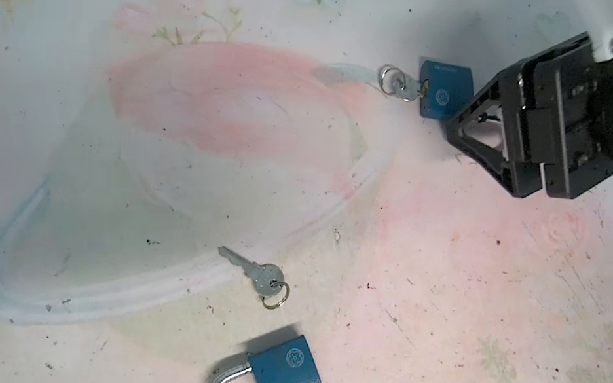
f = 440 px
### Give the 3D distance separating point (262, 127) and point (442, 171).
0.128 m

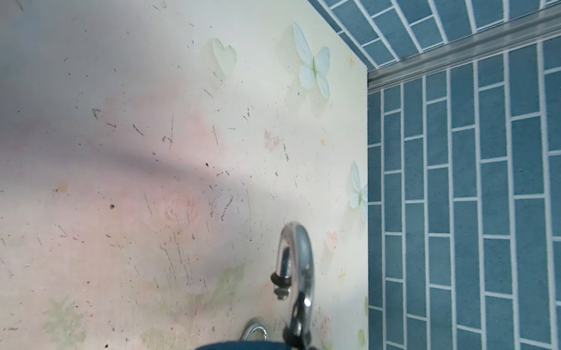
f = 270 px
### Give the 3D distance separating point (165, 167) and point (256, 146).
0.119 m

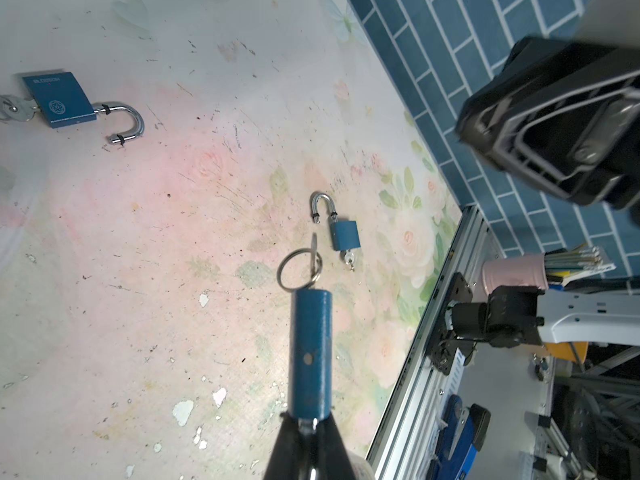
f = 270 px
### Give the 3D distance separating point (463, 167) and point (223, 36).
0.567 m

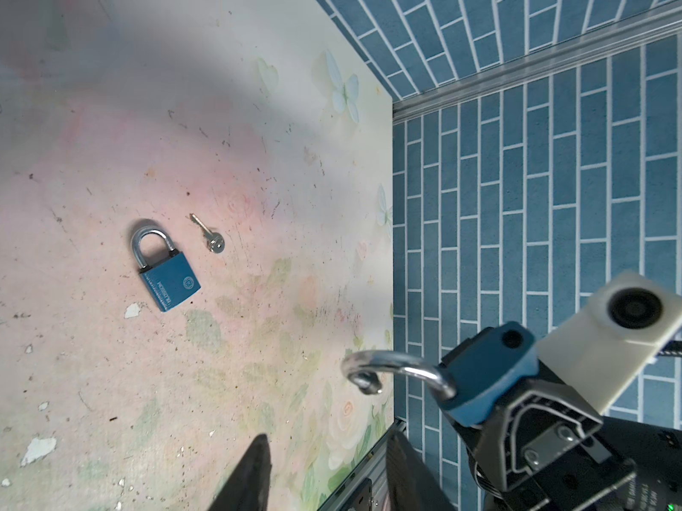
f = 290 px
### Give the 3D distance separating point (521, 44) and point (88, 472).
0.806 m

